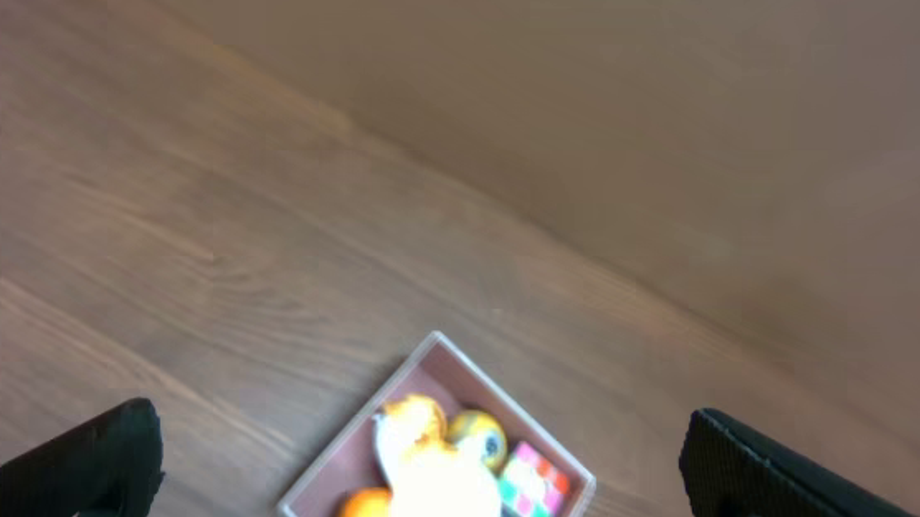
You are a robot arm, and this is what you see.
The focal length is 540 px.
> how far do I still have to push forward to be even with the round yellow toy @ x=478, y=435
29.0 centimetres
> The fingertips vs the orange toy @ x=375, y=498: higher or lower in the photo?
higher
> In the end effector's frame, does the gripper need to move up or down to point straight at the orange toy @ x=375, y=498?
down
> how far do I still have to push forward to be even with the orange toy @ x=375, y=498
23.5 centimetres
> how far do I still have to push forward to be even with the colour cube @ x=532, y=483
26.7 centimetres
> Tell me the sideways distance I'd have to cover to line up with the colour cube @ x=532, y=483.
right by 9.6 centimetres
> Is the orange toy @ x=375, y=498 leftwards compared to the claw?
yep
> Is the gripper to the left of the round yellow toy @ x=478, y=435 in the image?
yep
